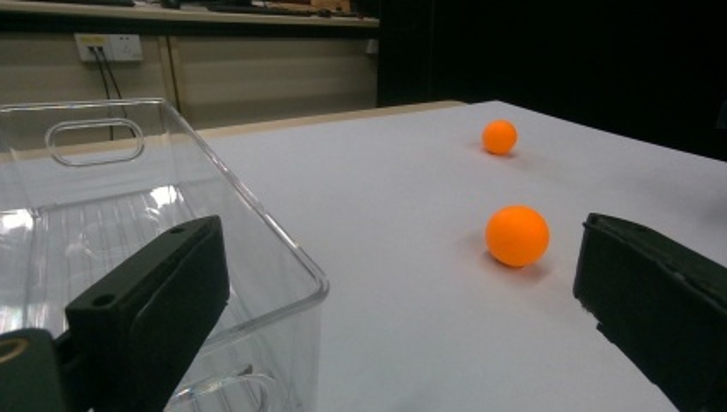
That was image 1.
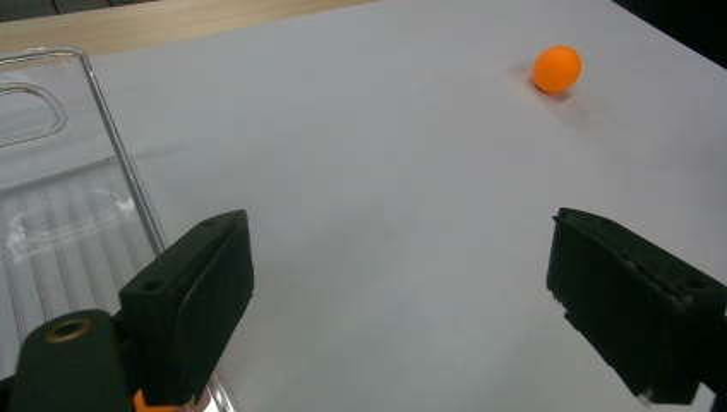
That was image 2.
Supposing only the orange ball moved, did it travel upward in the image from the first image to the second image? Yes
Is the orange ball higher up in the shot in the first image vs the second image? No
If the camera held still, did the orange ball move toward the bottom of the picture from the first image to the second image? No
